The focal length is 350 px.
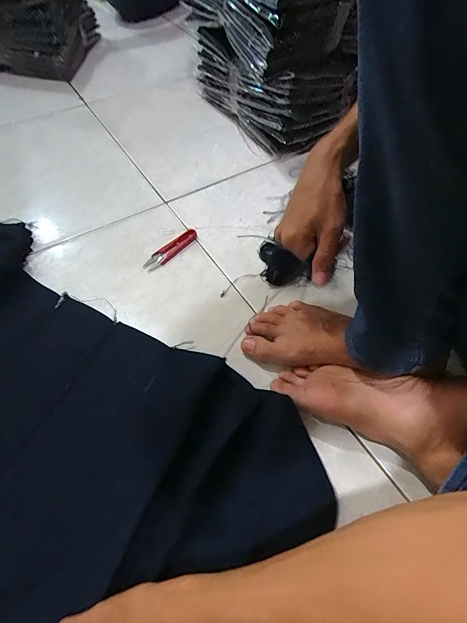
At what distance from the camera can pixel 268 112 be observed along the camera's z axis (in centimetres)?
63.7

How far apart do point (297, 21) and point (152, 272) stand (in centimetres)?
41.6

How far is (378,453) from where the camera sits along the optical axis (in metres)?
0.392

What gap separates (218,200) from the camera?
61.6 cm

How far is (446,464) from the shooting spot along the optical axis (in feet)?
1.124

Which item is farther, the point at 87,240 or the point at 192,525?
the point at 87,240

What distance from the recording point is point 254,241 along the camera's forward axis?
56.1 centimetres

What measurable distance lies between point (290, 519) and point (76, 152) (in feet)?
2.321

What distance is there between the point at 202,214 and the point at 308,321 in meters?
0.276

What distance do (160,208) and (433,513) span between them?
54.9cm

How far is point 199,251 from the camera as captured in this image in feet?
1.789

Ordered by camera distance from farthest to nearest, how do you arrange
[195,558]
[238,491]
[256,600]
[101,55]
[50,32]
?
[101,55], [50,32], [238,491], [195,558], [256,600]

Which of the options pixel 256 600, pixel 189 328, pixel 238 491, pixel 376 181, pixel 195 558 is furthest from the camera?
pixel 189 328

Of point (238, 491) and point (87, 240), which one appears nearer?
point (238, 491)

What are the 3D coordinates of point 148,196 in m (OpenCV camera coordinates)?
(-0.149, -0.200, 0.613)

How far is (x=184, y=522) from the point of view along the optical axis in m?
0.335

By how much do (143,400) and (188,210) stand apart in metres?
0.334

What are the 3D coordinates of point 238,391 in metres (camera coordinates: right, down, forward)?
(0.005, 0.090, 0.395)

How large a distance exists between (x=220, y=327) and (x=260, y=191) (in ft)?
0.955

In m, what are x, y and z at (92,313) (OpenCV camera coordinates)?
(-0.196, 0.003, 0.487)

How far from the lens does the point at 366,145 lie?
10.44 inches

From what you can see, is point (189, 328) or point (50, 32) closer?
point (189, 328)

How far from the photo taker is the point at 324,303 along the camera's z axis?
19.71 inches
